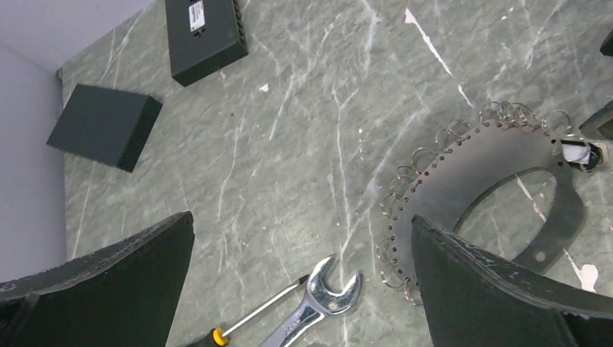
Give me the range from the camera to the surface at 421,72.
1. 14.4 centimeters 2. 23.1 centimeters 3. 37.0 centimeters 4. 9.0 centimeters
3
quick q: the surface at 578,261 under 20 centimeters from the cam?
1. Yes 2. No
2
depth check: the surface at 334,49 beyond the surface at 15,44?
1. No 2. Yes
1
How far is the surface at 573,188 from me, looking through this camera?
1. 47.8 centimeters 2. 80.2 centimeters 3. 28.4 centimeters
3
What's the range from the camera to the surface at 561,272?
1. 59.5 centimeters 2. 27.0 centimeters 3. 18.2 centimeters 4. 40.1 centimeters
2
Depth of the surface at 27,318 from the viewer?
1. 6.5 centimeters 2. 9.7 centimeters
1
Determine the distance from the surface at 15,44 to the surface at 561,272.
1. 362.9 centimeters 2. 217.4 centimeters 3. 78.0 centimeters 4. 130.2 centimeters
3
